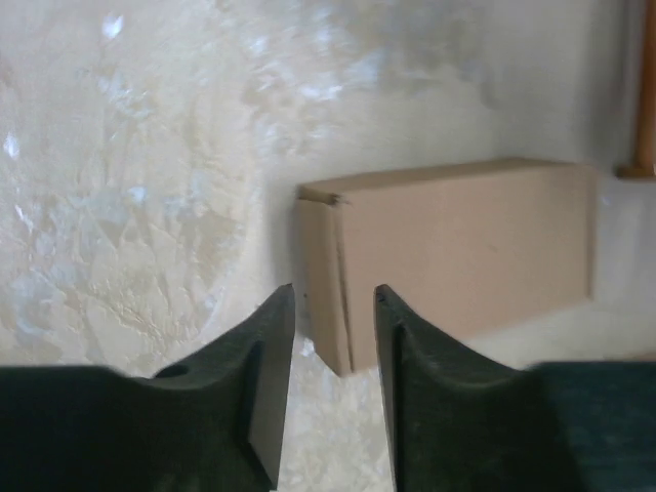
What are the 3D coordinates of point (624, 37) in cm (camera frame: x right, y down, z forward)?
(21.9, -16.1, 30.0)

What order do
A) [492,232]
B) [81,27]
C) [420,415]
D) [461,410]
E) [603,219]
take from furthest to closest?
1. [603,219]
2. [492,232]
3. [81,27]
4. [420,415]
5. [461,410]

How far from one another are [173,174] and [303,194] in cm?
6.7

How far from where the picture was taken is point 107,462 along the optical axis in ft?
0.117

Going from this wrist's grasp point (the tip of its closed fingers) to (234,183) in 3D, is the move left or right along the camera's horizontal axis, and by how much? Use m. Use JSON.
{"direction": "left", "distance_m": 0.052}

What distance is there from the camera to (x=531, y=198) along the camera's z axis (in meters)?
0.227

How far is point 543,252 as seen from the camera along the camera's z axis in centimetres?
23.8

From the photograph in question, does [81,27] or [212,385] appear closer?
[212,385]

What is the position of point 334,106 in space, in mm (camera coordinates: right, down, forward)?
(0, -82, 226)

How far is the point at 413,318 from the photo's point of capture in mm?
107

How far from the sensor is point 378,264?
196 millimetres

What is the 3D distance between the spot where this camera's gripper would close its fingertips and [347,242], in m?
0.044

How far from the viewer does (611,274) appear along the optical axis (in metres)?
0.344

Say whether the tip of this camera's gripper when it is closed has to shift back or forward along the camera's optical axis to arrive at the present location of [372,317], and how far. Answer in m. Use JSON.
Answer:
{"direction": "forward", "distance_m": 0.051}

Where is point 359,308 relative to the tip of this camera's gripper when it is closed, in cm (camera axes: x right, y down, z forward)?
(1.3, 1.2, 4.7)

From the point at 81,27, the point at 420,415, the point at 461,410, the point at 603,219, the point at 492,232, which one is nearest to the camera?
the point at 461,410

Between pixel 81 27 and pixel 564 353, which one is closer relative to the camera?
pixel 81 27

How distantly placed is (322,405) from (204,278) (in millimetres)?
113

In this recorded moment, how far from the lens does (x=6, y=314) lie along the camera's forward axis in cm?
18.6

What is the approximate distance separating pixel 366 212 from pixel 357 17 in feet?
0.383

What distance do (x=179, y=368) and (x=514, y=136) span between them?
273 mm

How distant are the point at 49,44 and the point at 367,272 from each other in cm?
17.4

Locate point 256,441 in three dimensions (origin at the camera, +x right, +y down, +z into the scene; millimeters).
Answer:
(-16, 38, 80)

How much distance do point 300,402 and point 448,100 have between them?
212mm

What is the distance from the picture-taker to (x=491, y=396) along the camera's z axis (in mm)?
43

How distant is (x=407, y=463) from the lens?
0.083m

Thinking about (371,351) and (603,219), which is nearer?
(371,351)
